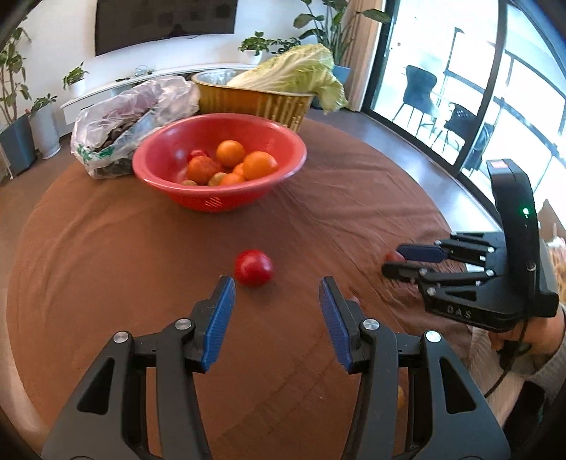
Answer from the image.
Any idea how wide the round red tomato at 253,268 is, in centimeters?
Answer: 3.0 cm
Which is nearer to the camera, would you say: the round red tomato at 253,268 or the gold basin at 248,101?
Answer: the round red tomato
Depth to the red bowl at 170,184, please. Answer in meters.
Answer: 0.166 m
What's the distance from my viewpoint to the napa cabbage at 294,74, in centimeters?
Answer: 28.5 cm
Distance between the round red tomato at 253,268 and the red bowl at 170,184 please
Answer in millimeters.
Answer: 98 mm
